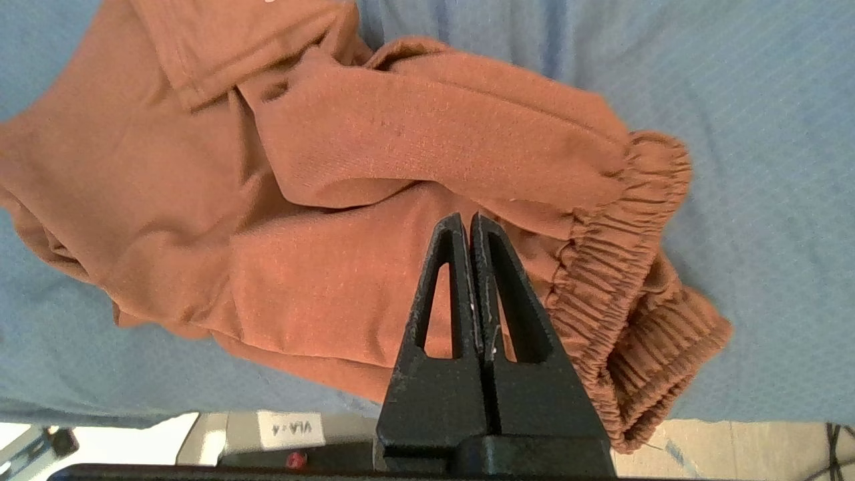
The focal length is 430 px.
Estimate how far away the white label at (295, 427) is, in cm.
70.3
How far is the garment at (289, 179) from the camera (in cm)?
29.1
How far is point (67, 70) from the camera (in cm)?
32.4
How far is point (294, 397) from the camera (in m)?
0.335
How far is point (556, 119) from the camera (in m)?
0.174
